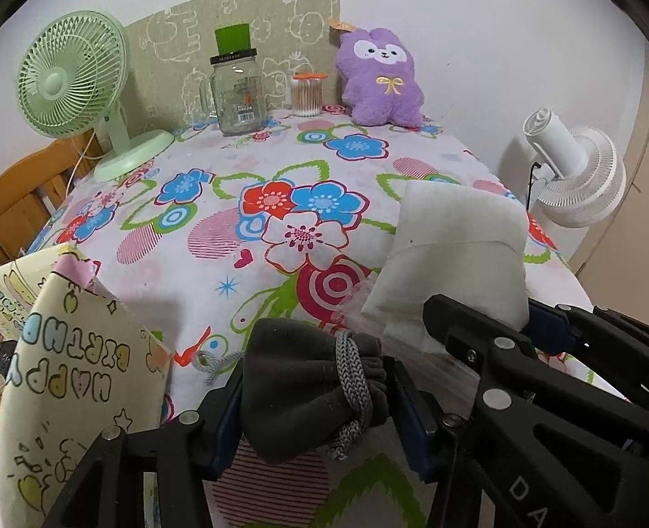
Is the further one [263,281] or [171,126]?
[171,126]

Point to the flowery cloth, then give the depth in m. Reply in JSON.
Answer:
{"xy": [207, 266], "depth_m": 0.197}

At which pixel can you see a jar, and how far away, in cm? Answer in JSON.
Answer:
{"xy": [237, 97], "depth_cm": 34.7}

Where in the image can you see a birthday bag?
(67, 383)

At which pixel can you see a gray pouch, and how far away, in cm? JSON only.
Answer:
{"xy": [306, 392], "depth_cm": 8.5}

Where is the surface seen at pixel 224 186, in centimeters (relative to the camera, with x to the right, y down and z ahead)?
(-10.7, -8.6, 27.9)

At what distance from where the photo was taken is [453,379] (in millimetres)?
133

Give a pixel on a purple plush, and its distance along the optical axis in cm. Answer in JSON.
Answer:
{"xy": [380, 78], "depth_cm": 36.1}

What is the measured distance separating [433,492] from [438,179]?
0.29 metres

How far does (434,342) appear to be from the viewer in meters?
0.11

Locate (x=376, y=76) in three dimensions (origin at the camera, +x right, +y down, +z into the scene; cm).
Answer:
(8.2, -29.9, 36.0)

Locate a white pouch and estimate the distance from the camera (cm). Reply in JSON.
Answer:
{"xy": [455, 253], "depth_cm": 11.2}

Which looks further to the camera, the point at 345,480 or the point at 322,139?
the point at 322,139

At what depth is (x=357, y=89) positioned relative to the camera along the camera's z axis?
1.237 ft

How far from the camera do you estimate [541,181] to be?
47.4 centimetres

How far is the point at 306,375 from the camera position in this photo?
0.09 metres

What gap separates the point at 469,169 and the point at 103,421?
0.41 meters

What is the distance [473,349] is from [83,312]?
14.3cm

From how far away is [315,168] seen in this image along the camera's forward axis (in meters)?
0.29

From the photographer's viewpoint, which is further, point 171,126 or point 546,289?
point 171,126

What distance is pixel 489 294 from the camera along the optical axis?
9.3cm

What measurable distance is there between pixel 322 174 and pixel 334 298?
6.29 inches

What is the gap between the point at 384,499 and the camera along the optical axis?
0.303 ft
